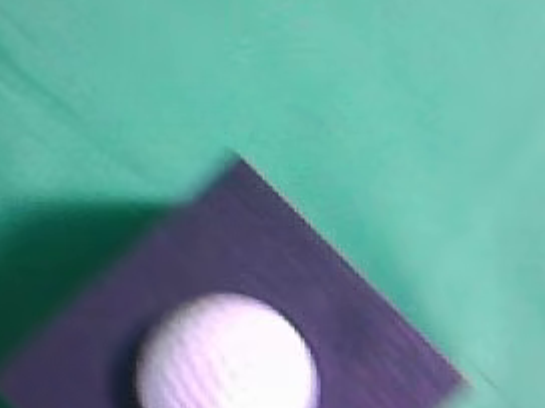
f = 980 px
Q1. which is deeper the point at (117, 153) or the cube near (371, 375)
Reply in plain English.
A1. Between the cube near (371, 375) and the point at (117, 153), the one that lies farther from the camera is the point at (117, 153).

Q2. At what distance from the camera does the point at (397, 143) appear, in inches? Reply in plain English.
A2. From the lens, the point at (397, 143) is about 13.2 in away.

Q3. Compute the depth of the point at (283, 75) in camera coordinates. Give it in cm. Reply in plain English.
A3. The camera is separated from the point at (283, 75) by 33.7 cm.

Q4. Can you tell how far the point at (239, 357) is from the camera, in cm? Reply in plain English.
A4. The point at (239, 357) appears at a camera distance of 22.6 cm.

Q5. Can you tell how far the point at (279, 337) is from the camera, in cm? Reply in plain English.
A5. From the viewpoint of this photo, the point at (279, 337) is 23.2 cm away.

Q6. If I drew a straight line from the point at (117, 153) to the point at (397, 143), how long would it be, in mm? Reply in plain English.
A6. The actual distance between the point at (117, 153) and the point at (397, 143) is close to 95 mm.

